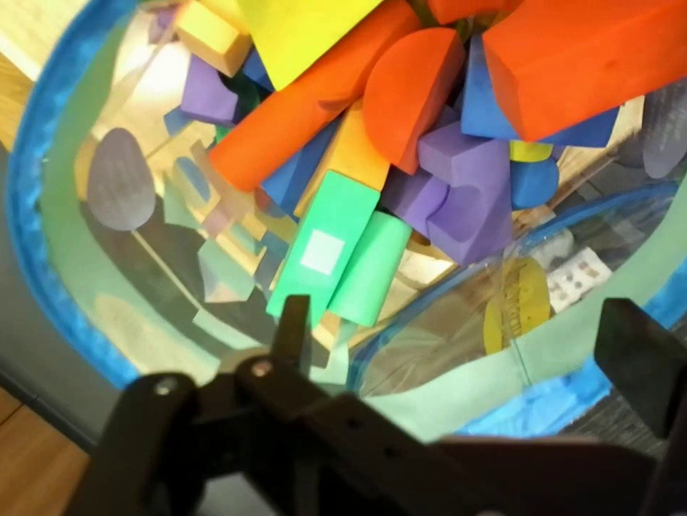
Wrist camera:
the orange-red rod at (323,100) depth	32.5 centimetres.
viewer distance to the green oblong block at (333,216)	33.8 centimetres.
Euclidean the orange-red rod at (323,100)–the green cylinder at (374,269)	11.5 centimetres.
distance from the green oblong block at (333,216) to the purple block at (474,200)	8.9 centimetres.
